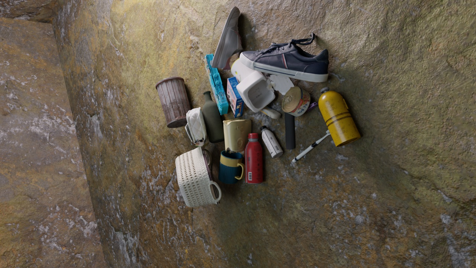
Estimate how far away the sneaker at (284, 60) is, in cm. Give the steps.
Opposite edges: (253, 69), (327, 49)
Actual span across the view ≈ 22.9 cm
Span in pixels = √((327 − 253)² + (69 − 49)²) = 77 px
Focal length ≈ 340 px
Depth = focal length × actual span / span in pixels = 340 × 22.9 / 77 = 101.1 cm
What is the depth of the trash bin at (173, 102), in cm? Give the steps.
Opposite edges: (168, 77), (181, 127)
Actual span across the view ≈ 22.5 cm
Span in pixels = √((181 − 168)² + (127 − 77)²) = 52 px
Depth = focal length × actual span / span in pixels = 340 × 22.5 / 52 = 147.1 cm
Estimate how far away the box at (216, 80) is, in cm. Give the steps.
Opposite edges: (207, 54), (225, 114)
Actual span across the view ≈ 24.2 cm
Span in pixels = √((225 − 207)² + (114 − 54)²) = 63 px
Depth = focal length × actual span / span in pixels = 340 × 24.2 / 63 = 130.6 cm
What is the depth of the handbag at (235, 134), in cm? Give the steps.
Opposite edges: (237, 119), (237, 152)
Actual span across the view ≈ 12.0 cm
Span in pixels = 152 − 119 = 33 px
Depth = focal length × actual span / span in pixels = 340 × 12.0 / 33 = 123.6 cm
